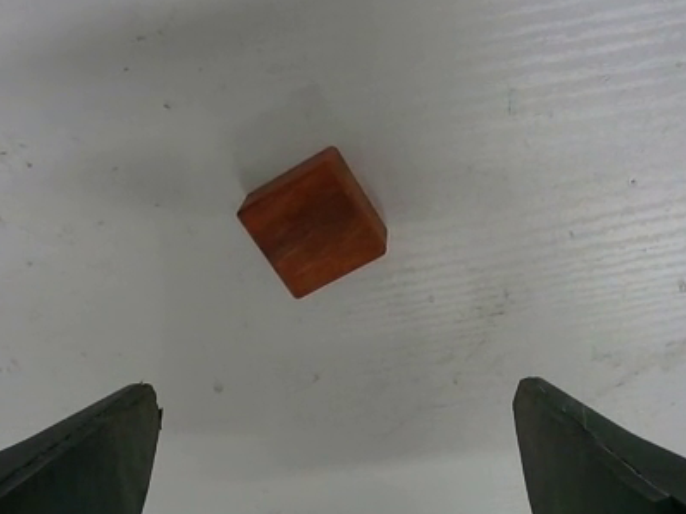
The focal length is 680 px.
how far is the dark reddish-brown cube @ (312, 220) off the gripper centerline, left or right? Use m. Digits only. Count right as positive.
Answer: -0.007
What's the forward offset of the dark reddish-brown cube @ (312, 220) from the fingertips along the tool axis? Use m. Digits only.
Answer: 0.050
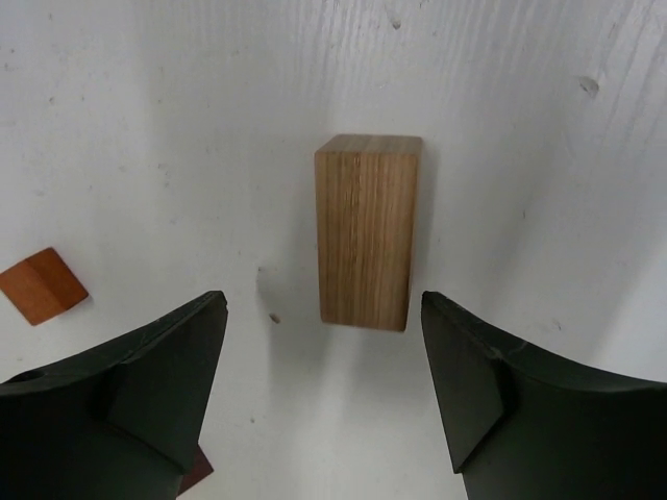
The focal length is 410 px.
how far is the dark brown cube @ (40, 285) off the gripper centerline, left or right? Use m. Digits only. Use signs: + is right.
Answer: -0.133
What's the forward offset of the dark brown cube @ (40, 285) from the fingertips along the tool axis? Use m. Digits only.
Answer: 0.027
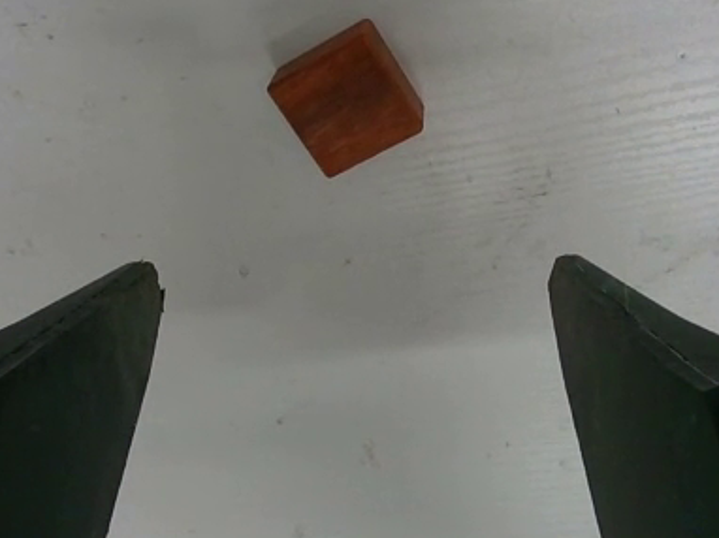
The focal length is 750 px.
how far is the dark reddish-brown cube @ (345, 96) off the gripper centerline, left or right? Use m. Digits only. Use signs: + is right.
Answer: -0.003
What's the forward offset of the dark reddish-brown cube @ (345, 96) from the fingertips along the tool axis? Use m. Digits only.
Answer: 0.054
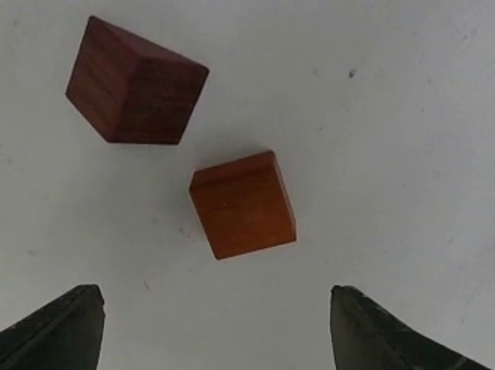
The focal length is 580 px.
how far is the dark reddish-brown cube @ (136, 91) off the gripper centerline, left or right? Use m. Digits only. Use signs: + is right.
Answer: -0.023
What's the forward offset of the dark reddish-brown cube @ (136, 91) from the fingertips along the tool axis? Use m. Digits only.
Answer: 0.060
